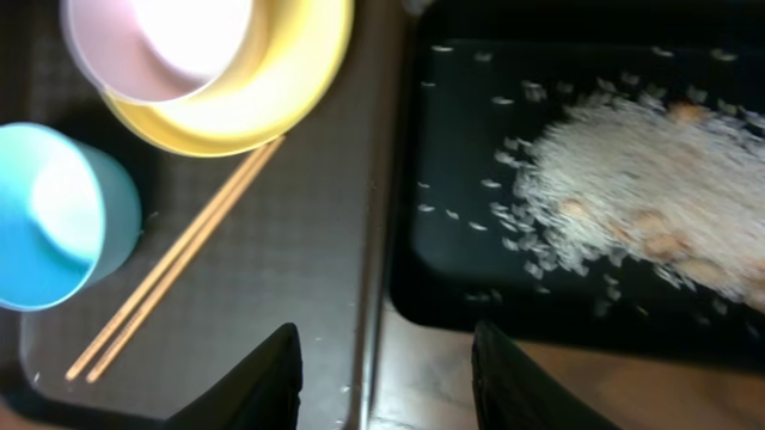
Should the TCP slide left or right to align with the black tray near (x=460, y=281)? right
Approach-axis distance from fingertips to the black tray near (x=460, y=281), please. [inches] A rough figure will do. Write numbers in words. six inches
